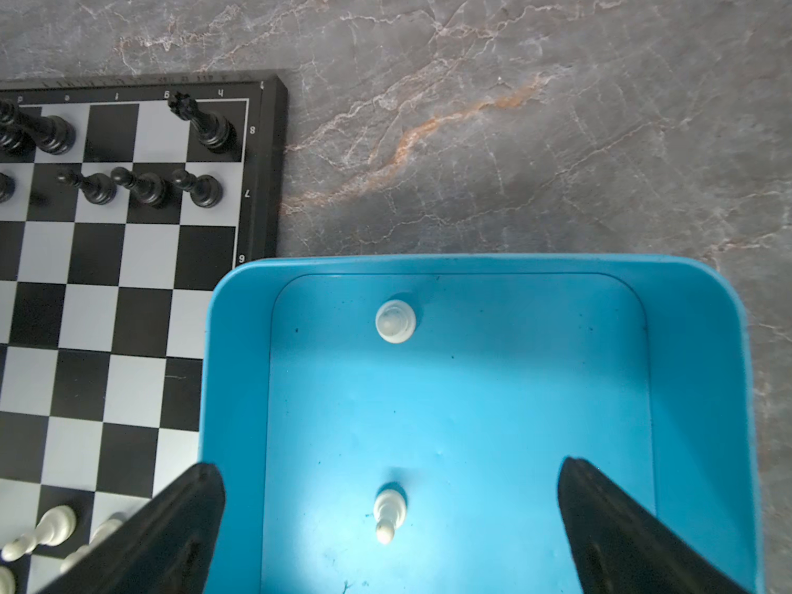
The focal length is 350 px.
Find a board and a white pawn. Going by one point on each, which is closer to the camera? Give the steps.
Board: at (55, 293), depth ≈ 19.0 cm
White pawn: at (55, 527), depth ≈ 16.9 cm
Depths: 16.9 < 19.0
Closer to the camera: white pawn
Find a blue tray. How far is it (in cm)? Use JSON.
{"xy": [587, 356], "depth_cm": 16.6}
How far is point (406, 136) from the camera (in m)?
0.19
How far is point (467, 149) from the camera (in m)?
0.18
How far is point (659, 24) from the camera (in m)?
0.18
